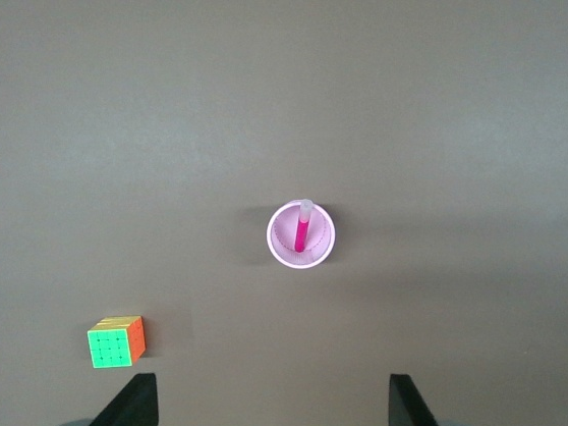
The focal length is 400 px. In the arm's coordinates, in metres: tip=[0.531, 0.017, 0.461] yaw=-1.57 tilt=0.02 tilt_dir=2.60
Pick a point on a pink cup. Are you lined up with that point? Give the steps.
Pink cup: at (291, 260)
Where the gripper would land: (294, 265)
Offset right in the image ≈ -0.004 m
Offset up in the image ≈ 0.004 m
Image right, in the arm's axes = (cos(yaw), sin(yaw)) = (cos(-1.57), sin(-1.57)) = (0.001, -1.000)
Image up, in the arm's axes = (-sin(yaw), cos(yaw)) = (1.000, 0.001)
Move = offset right · image right + offset up · image up = -0.004 · (0.001, -1.000) + 0.004 · (1.000, 0.001) = (0.004, 0.004) m
New position = tip + move = (0.531, 0.017) + (0.004, 0.004) = (0.535, 0.021) m
Distance to move = √(0.004² + 0.004²) = 0.006 m
Lined up (within 0.02 m)? 0.006 < 0.02, so yes
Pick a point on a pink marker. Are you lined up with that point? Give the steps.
Pink marker: at (305, 206)
Where the gripper would land: (294, 265)
Offset right in the image ≈ 0.017 m
Offset up in the image ≈ 0.079 m
Image right, in the arm's axes = (cos(yaw), sin(yaw)) = (cos(-1.57), sin(-1.57)) = (0.001, -1.000)
Image up, in the arm's axes = (-sin(yaw), cos(yaw)) = (1.000, 0.001)
Move = offset right · image right + offset up · image up = 0.017 · (0.001, -1.000) + 0.079 · (1.000, 0.001) = (0.079, -0.017) m
New position = tip + move = (0.531, 0.017) + (0.079, -0.017) = (0.610, 0.000) m
Distance to move = √(0.079² + (-0.017)²) = 0.081 m
Lined up (within 0.02 m)? 0.081 ≥ 0.02, so no
